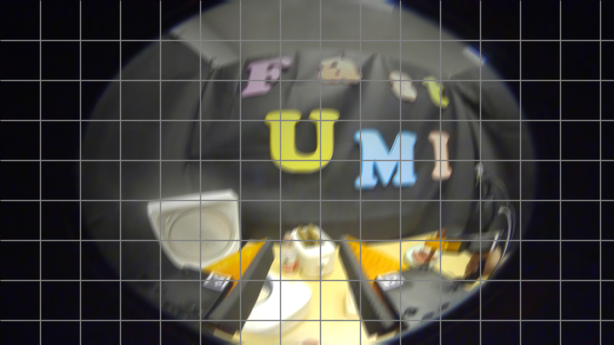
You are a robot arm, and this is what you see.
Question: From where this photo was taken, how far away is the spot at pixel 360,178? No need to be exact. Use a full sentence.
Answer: The camera is separated from the spot at pixel 360,178 by 29 inches.

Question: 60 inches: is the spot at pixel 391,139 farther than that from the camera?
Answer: no

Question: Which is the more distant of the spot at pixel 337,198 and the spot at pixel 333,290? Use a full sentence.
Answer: Comparing the spot at pixel 337,198 with the spot at pixel 333,290, the object at greater depth is the spot at pixel 337,198.

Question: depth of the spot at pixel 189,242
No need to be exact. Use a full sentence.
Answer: From the viewpoint of this photo, the spot at pixel 189,242 is 11 inches away.

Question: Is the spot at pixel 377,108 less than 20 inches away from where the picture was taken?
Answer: no

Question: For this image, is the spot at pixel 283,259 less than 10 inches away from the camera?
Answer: no

